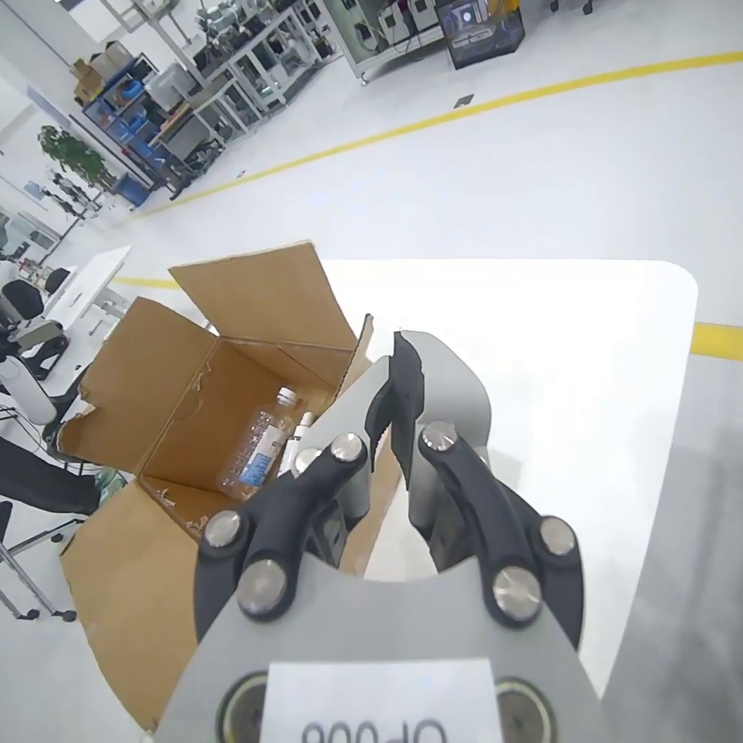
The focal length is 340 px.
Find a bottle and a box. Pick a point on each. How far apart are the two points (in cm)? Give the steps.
Bottle: pixel (258, 452), depth ≈ 52.3 cm
Box: pixel (174, 393), depth ≈ 49.3 cm
Gap across the image ≈ 14.7 cm
Depth gap = 52.3 − 49.3 = 3.0 cm
Distance = √(gap across the image² + depth gap²) = √(14.7² + 3.0²) = 15.0 cm
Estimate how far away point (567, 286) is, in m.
0.446
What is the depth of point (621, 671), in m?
0.675
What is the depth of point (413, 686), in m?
0.047
